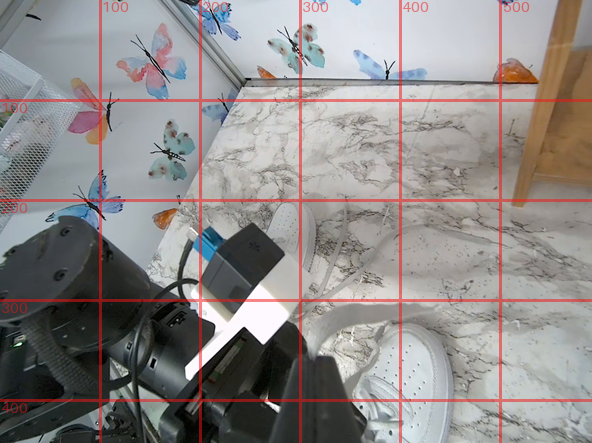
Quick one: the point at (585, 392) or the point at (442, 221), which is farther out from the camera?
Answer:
The point at (442, 221)
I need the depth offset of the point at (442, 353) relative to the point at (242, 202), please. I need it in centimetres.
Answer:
-30.1 centimetres
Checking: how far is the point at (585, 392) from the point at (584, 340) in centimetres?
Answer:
4.5 centimetres
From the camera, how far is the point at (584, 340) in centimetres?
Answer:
26.1 centimetres
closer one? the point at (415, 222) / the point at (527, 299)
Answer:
The point at (527, 299)
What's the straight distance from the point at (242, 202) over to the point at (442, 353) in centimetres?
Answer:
44.0 centimetres
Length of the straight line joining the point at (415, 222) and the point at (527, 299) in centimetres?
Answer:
14.9 centimetres
